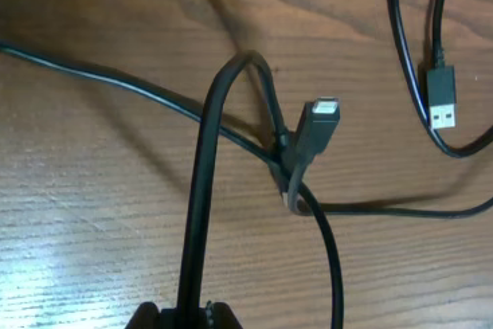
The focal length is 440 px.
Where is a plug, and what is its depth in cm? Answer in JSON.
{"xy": [439, 74], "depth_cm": 23.4}
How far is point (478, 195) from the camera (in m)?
0.274
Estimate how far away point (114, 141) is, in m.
0.185
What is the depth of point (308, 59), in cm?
21.4
